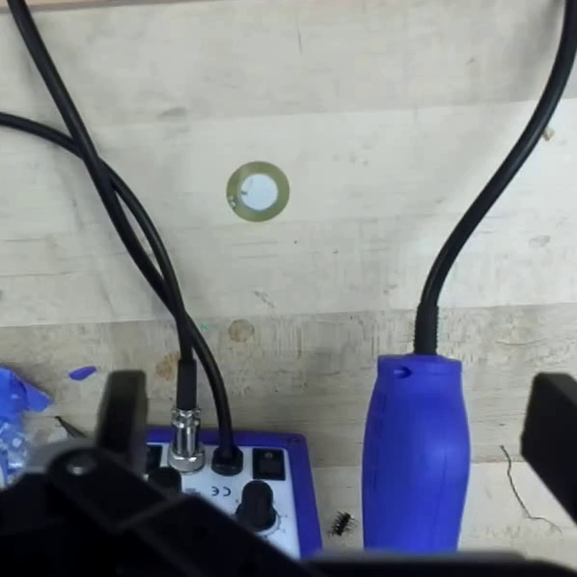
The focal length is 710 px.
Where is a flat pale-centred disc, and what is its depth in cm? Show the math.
Pixel: (259, 192)
Edges: (226, 192), (289, 192)
Span in the image = 289 - 226 = 63 px
Real span ~ 2.7 cm
Distance from the camera = focal length * real span / span in the image = 710 * 2.7 / 63 = 30.4 cm
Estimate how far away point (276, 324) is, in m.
0.336
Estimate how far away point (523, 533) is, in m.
0.394
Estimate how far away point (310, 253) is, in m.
0.317
